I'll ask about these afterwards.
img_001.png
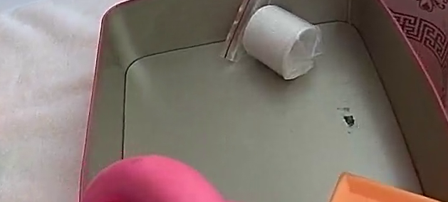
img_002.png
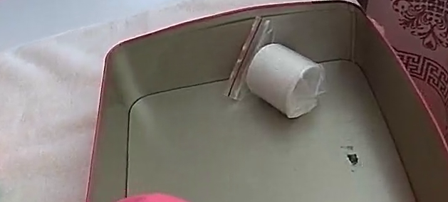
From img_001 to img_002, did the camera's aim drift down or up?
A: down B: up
B: up
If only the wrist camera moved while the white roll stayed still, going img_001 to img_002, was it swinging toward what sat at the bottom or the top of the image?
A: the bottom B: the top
B: the top
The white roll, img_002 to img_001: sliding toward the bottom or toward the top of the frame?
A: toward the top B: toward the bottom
A: toward the top
